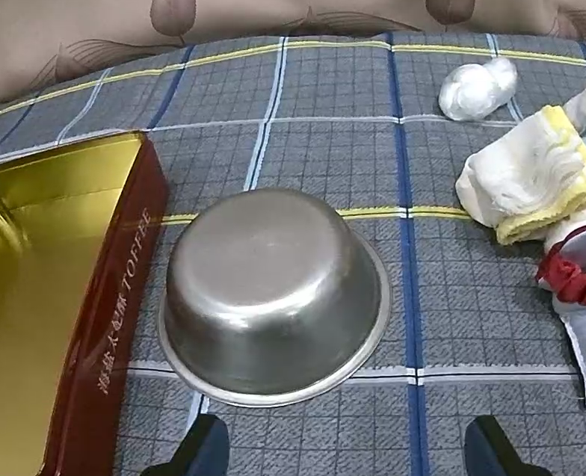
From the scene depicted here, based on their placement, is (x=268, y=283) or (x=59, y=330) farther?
(x=59, y=330)

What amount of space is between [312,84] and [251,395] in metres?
0.284

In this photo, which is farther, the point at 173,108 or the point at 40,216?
the point at 173,108

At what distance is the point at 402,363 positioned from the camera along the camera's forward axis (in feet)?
0.688

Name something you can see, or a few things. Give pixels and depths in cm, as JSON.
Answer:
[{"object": "open red toffee tin", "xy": [2, 305], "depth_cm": 27.7}, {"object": "upturned steel bowl", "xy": [275, 297], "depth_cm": 20.0}]

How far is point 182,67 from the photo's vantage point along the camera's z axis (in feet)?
1.468

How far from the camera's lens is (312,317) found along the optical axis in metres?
0.200

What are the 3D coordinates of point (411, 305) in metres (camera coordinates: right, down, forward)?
(0.062, 0.035, 0.232)

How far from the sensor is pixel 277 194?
24.3 cm

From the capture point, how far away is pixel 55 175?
32.5 cm

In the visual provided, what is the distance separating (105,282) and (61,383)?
6.3cm

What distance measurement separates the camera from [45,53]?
482mm

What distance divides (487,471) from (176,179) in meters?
0.295

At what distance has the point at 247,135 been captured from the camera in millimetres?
356

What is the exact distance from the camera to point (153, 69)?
18.02 inches

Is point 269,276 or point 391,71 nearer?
point 269,276

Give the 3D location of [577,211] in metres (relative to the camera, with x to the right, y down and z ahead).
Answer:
(0.153, -0.018, 0.215)

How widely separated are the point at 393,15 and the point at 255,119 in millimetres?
200
